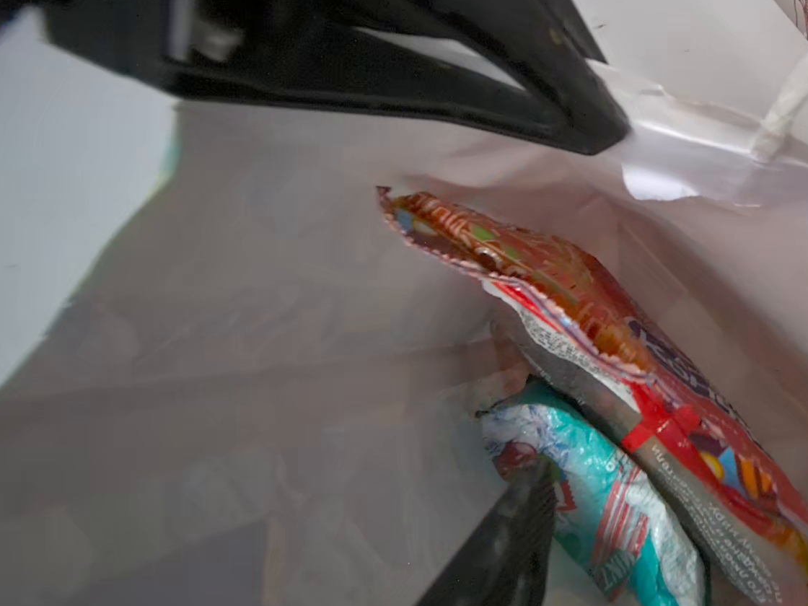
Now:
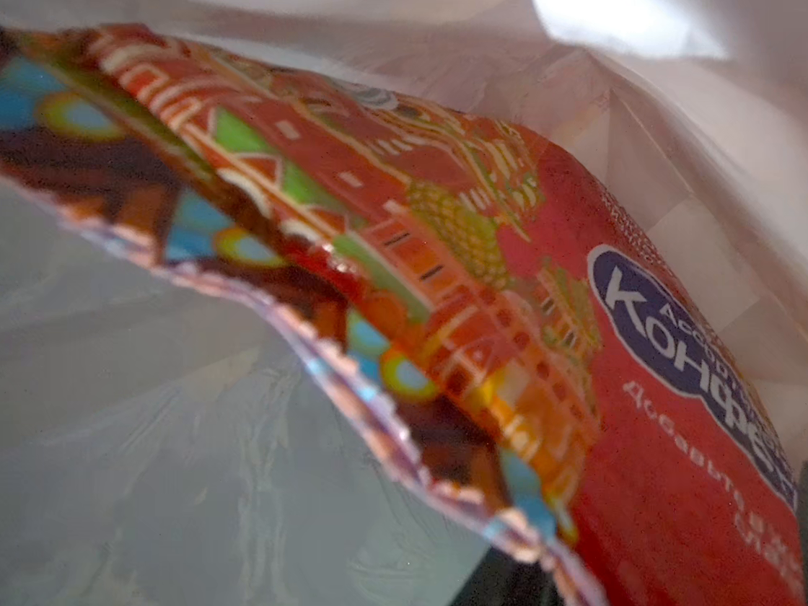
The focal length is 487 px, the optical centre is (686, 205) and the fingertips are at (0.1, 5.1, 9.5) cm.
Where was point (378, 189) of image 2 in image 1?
[538, 256]
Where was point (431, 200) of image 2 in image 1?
[558, 262]
